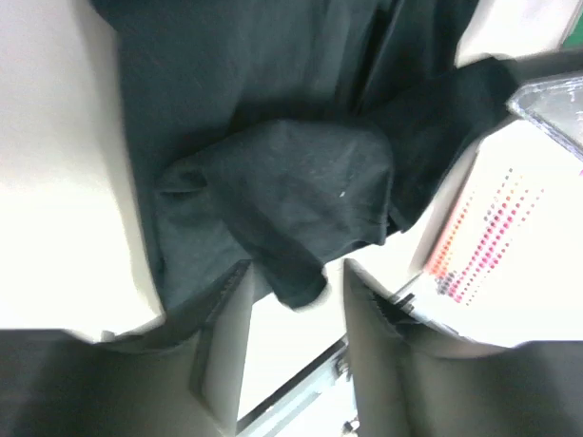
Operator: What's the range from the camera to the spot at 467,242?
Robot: That's 51.0 cm.
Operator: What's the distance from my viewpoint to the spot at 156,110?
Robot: Depth: 13.6 cm.
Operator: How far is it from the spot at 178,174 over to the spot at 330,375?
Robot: approx 51.3 cm
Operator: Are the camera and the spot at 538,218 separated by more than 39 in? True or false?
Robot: false
